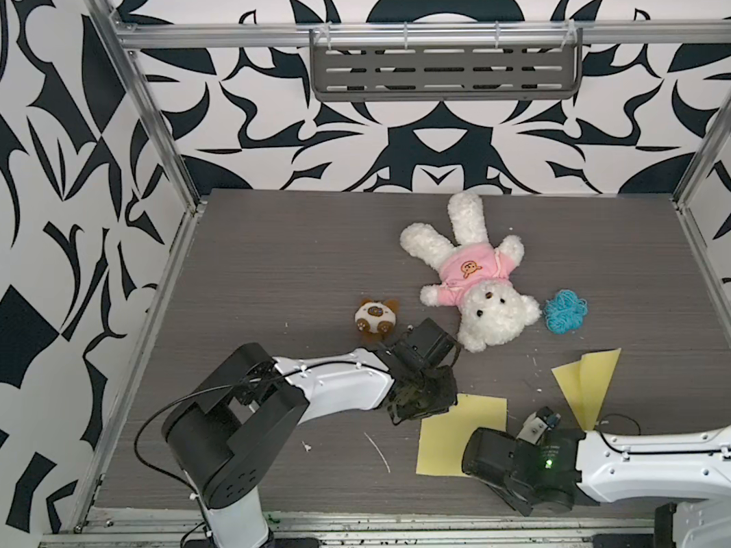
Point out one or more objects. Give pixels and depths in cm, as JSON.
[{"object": "teal yarn bundle", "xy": [565, 314], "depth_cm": 100.0}, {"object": "grey perforated metal shelf", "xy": [400, 62], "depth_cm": 94.7}]
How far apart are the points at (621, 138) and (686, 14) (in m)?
0.277
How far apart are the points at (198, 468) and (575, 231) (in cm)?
95.7
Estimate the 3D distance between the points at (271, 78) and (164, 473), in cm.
76.4
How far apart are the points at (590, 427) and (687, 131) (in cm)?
69.1
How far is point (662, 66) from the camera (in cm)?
102.4
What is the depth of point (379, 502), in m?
0.814
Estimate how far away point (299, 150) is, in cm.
116.8
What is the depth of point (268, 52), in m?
0.987
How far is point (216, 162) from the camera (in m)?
1.184
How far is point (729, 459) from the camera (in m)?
0.469
